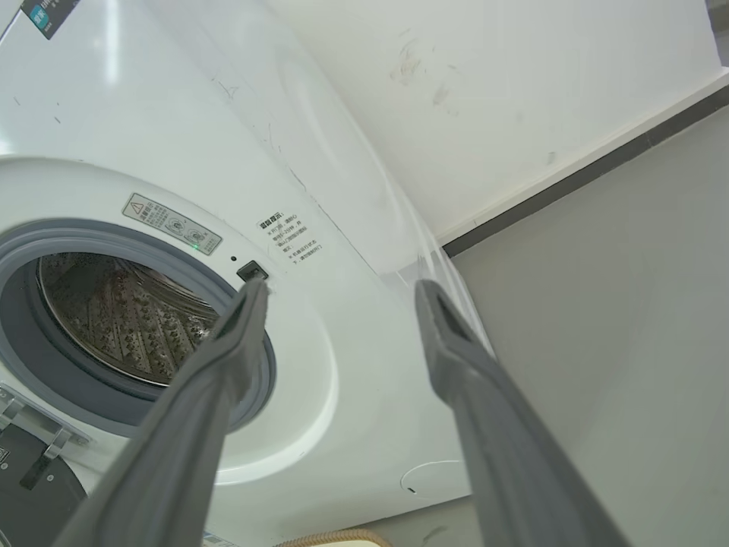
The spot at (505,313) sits 77.9 centimetres from the camera.
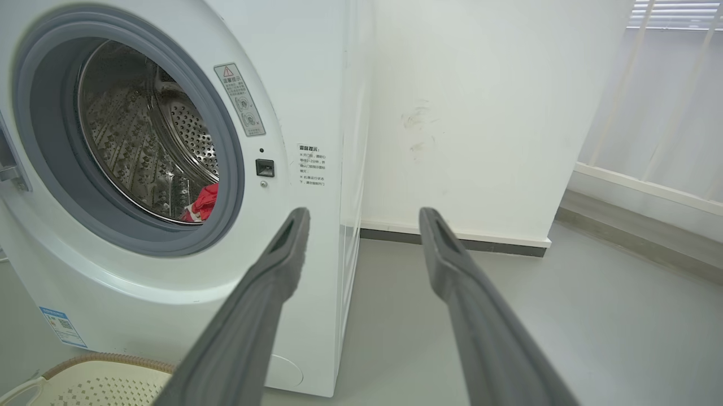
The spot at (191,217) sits 54.9 centimetres from the camera.
